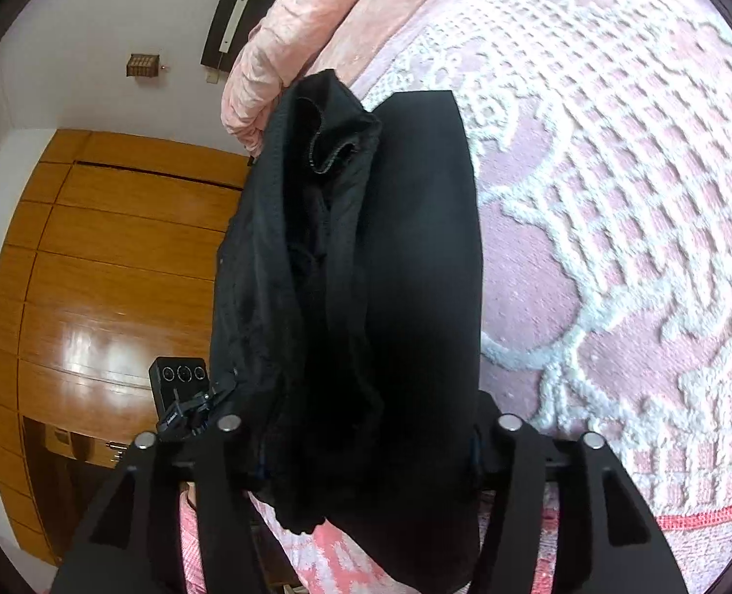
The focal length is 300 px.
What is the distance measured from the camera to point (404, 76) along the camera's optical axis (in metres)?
0.192

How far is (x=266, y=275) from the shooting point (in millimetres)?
96

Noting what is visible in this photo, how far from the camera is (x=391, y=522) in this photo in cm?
9.6

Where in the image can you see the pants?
(369,275)

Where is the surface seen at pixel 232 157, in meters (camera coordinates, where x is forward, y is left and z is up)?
(2.126, 1.120, 1.160)

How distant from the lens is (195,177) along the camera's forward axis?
1.947 meters

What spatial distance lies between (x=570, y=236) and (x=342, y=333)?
8.6 centimetres

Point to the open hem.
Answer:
(335, 143)

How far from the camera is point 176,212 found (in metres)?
1.837

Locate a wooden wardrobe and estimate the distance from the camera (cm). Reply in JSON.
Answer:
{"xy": [124, 265], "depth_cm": 158.9}

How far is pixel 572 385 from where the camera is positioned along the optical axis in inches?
3.04

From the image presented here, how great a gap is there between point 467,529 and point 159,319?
2155 millimetres

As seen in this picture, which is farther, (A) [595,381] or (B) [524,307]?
(B) [524,307]

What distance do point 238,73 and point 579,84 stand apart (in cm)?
113.0

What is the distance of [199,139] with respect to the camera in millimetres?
1963

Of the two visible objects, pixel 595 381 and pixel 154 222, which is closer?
pixel 595 381

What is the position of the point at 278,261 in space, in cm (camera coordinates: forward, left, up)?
(9.4, 2.8, 1.1)

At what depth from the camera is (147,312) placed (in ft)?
5.399

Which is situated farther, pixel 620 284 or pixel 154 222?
pixel 154 222

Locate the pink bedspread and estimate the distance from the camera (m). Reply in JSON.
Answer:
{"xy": [613, 216], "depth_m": 0.069}

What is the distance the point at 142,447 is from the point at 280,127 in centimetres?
11.5
